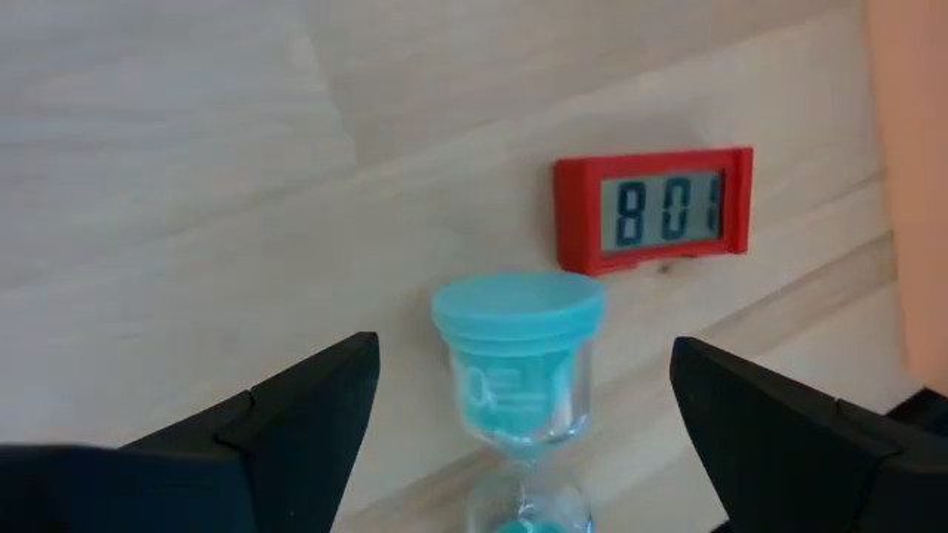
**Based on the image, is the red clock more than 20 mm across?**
yes

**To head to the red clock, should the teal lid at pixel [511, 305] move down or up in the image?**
up

